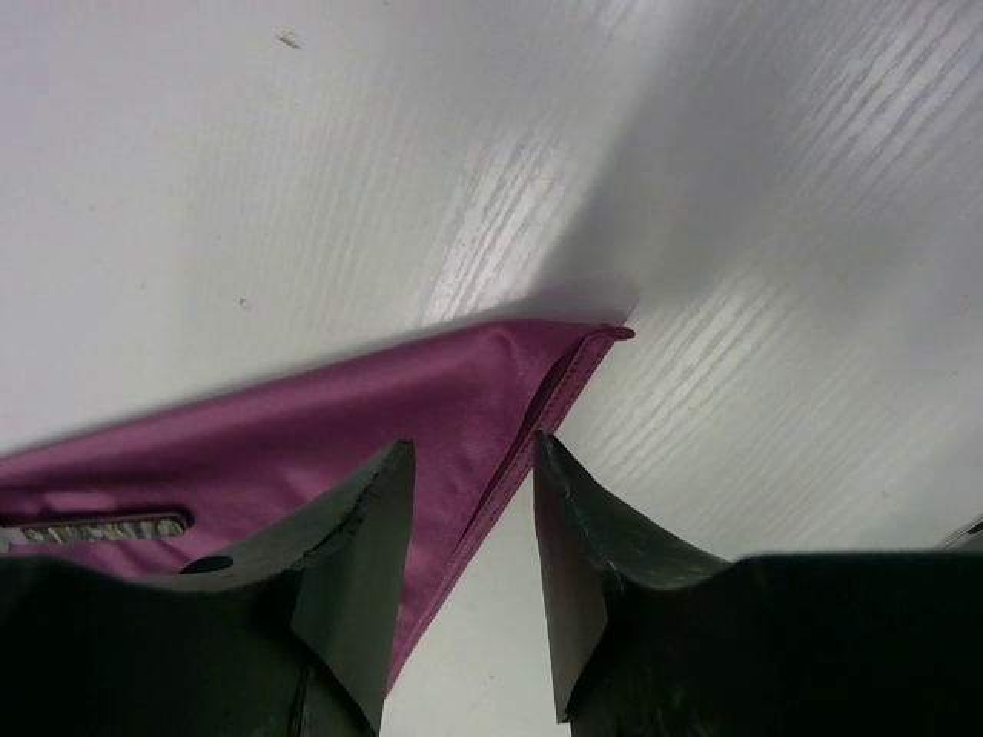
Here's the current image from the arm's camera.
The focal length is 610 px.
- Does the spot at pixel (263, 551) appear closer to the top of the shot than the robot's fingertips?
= no
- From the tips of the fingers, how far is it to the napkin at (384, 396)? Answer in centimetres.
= 7.8
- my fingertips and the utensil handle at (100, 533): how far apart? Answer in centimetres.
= 26.1
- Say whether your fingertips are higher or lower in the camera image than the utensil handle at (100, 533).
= higher
